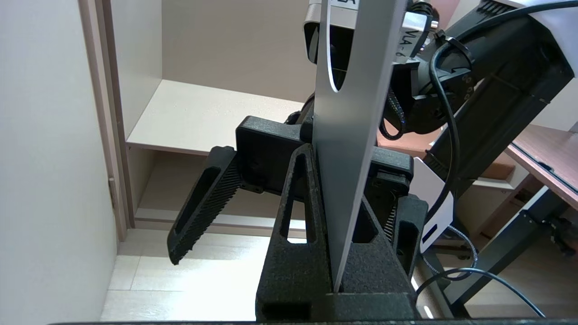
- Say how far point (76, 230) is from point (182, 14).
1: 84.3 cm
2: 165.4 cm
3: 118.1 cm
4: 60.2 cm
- 1
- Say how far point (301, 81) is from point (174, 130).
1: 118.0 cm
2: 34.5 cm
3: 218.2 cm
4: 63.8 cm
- 4
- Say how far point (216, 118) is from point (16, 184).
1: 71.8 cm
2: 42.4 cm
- 1
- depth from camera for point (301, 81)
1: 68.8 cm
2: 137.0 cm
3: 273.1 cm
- 2
